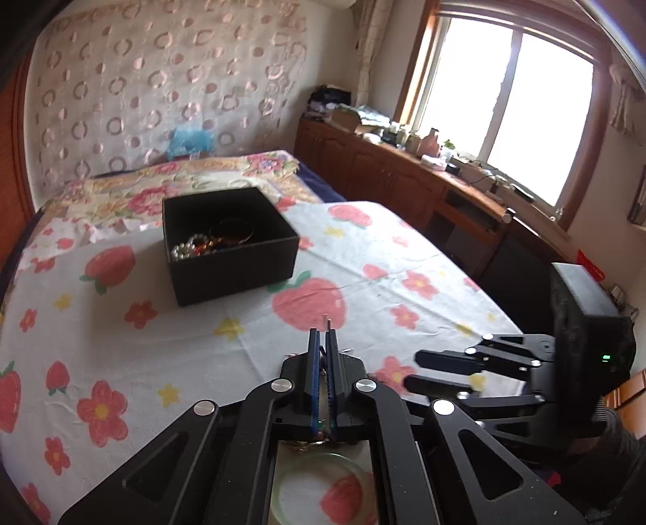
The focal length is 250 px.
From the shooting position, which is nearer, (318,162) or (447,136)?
(447,136)

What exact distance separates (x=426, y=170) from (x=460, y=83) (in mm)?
979

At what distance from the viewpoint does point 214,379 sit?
16.9 centimetres

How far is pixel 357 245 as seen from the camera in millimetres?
357

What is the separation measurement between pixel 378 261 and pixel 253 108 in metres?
1.990

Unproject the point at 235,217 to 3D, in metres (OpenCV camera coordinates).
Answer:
(-0.116, -0.075, 0.310)

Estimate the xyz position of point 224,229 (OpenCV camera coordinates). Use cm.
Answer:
(-12.7, -5.7, 29.9)

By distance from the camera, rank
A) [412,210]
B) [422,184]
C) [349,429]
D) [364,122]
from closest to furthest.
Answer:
[349,429] < [422,184] < [412,210] < [364,122]

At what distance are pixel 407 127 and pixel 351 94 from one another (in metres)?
0.612

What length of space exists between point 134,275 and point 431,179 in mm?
1382

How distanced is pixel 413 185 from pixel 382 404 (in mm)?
1458

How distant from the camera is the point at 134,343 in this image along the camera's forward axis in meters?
0.166

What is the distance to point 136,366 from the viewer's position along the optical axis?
0.153 meters

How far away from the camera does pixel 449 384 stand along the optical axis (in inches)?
5.88

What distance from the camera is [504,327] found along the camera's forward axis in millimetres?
296

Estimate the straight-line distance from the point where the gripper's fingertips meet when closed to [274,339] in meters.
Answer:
0.095

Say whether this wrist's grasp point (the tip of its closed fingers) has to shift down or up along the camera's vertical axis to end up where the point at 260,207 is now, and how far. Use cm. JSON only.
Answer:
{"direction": "up", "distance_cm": 11.9}

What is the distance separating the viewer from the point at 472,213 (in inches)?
46.02

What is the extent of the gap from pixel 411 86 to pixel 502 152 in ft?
2.849

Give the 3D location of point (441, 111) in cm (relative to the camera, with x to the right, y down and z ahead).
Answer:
(94.0, -128.4, 148.3)

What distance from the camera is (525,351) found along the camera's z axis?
0.503ft

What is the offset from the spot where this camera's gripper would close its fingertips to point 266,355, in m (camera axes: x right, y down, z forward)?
(-0.047, 0.034, 0.067)

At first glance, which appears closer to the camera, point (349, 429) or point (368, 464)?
point (349, 429)

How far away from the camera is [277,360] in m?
0.198

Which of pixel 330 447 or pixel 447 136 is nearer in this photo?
pixel 330 447

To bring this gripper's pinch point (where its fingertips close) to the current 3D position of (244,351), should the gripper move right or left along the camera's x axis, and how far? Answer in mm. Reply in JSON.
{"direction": "left", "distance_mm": 66}

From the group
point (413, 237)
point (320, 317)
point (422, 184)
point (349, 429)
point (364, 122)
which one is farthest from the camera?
point (364, 122)
